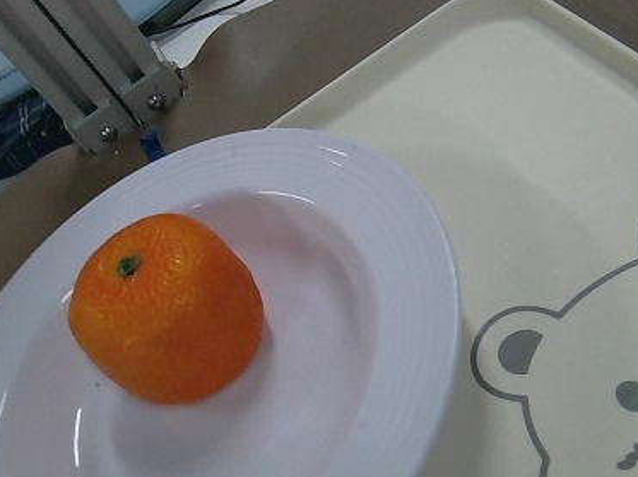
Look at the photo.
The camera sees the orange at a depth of 28.5 centimetres.
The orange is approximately 7.3 centimetres in width.
